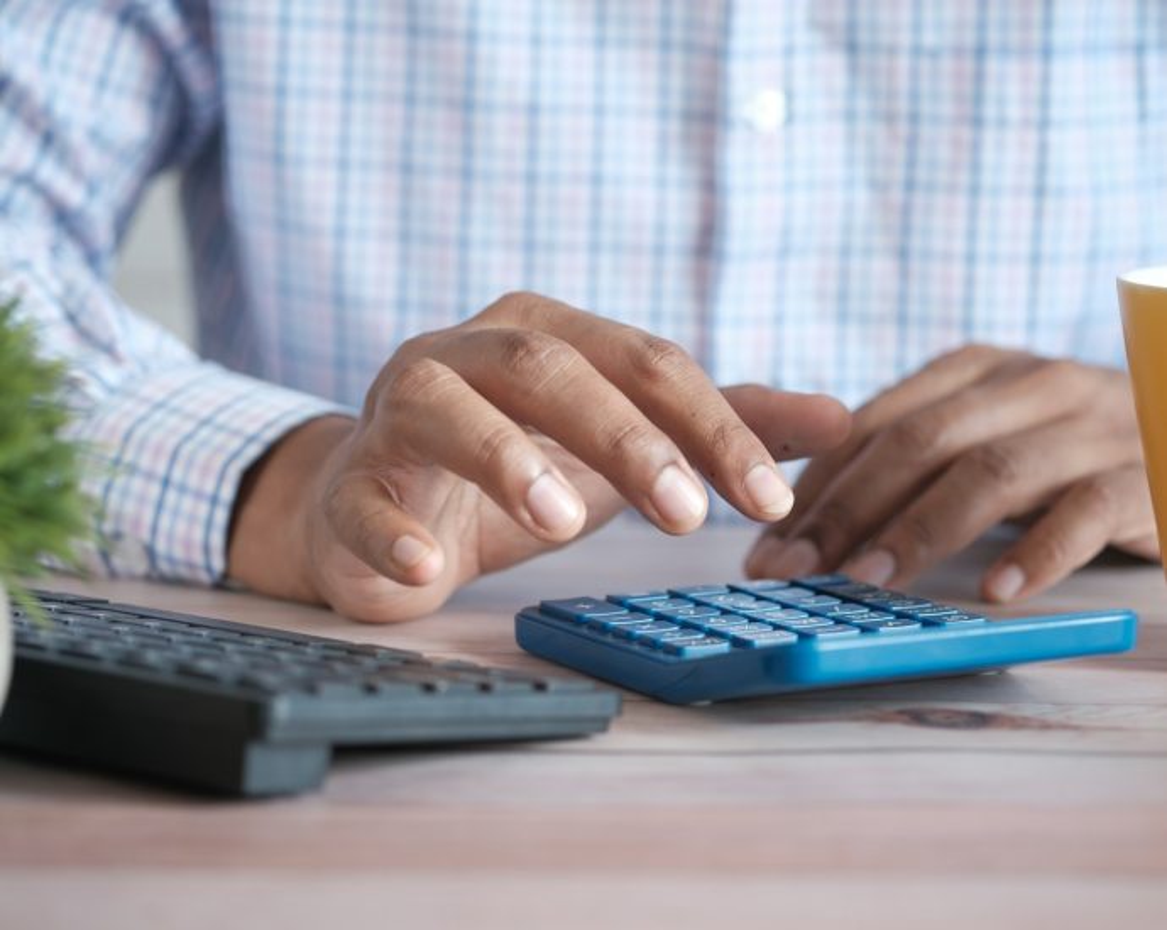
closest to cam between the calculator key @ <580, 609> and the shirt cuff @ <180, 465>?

calculator key

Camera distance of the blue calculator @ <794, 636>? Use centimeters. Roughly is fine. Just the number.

60

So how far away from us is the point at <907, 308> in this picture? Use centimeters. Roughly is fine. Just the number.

104

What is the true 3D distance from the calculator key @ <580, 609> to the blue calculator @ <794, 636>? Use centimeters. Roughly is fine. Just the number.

7

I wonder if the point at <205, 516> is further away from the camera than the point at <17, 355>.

yes

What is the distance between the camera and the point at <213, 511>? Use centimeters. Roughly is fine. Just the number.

79

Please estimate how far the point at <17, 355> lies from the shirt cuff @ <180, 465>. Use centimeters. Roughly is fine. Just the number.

30

